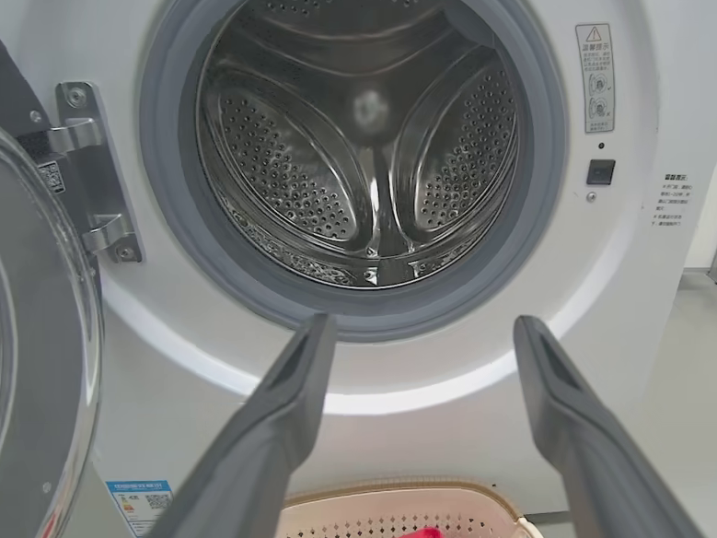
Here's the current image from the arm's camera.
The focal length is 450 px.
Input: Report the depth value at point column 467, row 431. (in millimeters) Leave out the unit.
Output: 503
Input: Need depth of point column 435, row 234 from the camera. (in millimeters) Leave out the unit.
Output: 460
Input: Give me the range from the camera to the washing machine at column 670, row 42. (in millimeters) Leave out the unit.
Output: 310
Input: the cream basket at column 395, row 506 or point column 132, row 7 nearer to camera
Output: point column 132, row 7
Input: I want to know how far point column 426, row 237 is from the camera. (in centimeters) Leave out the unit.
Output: 47
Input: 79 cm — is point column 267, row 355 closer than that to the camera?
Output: Yes
